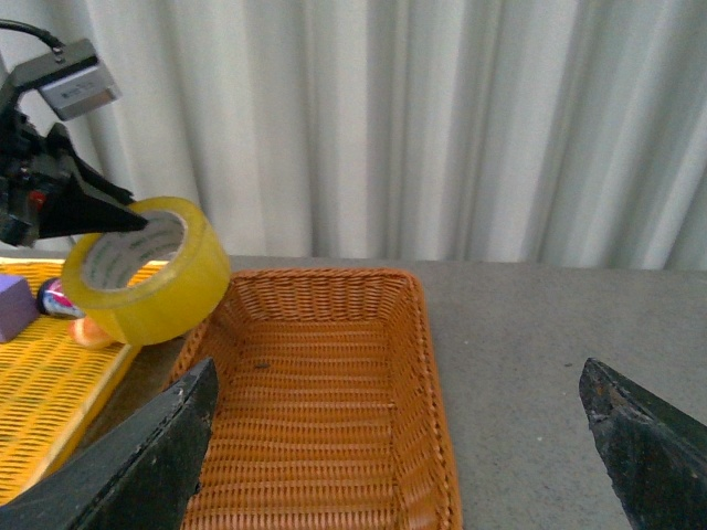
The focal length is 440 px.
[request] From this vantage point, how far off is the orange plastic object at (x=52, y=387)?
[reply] 46.5 cm.
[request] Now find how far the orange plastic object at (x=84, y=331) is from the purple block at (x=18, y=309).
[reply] 12.0 cm.
